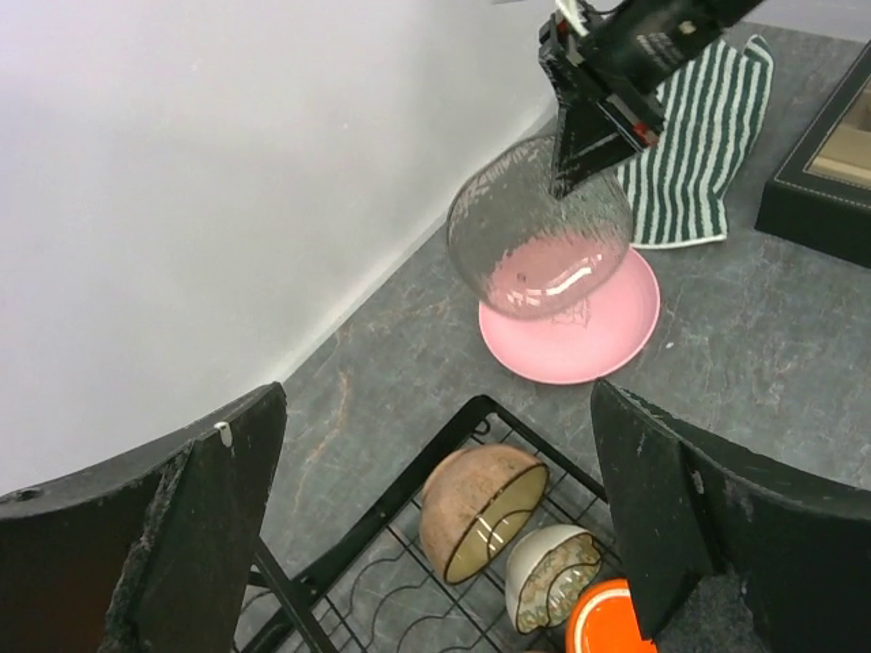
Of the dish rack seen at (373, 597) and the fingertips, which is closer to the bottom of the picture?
The dish rack seen at (373, 597).

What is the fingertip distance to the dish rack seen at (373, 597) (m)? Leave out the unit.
0.442

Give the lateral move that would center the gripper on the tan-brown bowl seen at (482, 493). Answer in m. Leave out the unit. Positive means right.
+0.032

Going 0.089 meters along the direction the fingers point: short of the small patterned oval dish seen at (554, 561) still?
No.

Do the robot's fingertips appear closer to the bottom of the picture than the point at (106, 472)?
No.

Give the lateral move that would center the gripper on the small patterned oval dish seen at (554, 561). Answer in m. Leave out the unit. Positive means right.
+0.091

